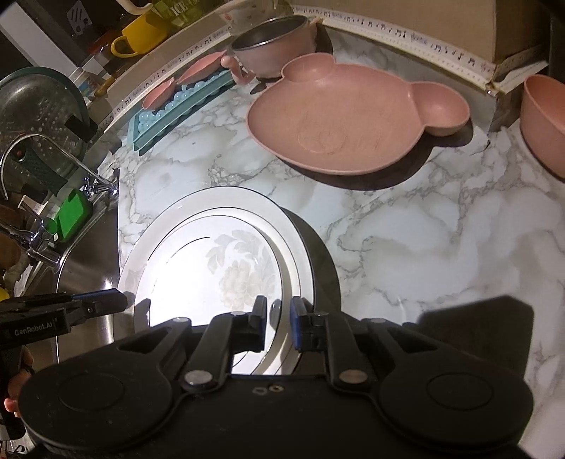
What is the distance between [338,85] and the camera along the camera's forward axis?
281 mm

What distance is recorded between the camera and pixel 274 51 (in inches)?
11.73

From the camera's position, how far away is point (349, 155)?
23.9 cm

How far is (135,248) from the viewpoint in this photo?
23.4 centimetres

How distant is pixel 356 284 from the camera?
19.2cm

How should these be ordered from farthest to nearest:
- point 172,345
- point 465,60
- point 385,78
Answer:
point 385,78 → point 465,60 → point 172,345

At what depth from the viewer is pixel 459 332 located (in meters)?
0.145

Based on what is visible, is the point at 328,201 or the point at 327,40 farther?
the point at 327,40

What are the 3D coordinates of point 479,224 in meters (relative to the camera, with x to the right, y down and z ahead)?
(0.163, -0.013, 0.167)

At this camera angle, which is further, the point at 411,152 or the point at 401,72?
the point at 401,72

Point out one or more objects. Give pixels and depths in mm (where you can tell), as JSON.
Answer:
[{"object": "trim strip", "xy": [404, 35], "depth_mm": 208}, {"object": "yellow mug", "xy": [141, 35], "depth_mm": 364}, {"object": "pink bear-shaped divided plate", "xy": [346, 119], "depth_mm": 262}, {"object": "pink bowl", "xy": [544, 119]}]

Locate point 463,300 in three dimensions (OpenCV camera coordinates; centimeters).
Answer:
(13.5, 4.4, 15.3)

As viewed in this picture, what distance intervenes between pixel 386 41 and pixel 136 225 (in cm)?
40.8

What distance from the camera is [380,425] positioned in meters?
0.040

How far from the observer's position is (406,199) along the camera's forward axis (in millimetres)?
202

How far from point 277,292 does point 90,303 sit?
16.1cm

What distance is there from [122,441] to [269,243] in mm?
156

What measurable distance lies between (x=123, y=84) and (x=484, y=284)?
668 millimetres
